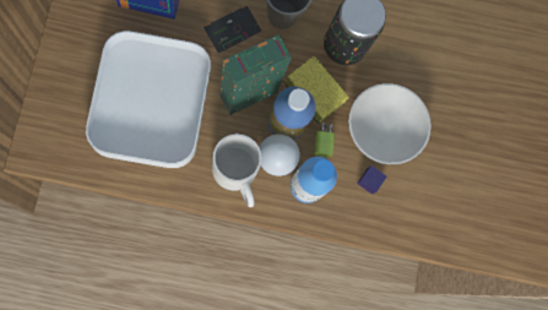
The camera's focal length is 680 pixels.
depth at point x=183, y=11 = 45.2 inches.
viewer distance to point x=272, y=248 = 76.0 inches.
the plug seen at x=324, y=142 depth (from camera) = 43.5 inches.
less depth (point x=190, y=275 vs point x=121, y=59) = Point x=121, y=59.
point x=345, y=53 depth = 43.4 inches.
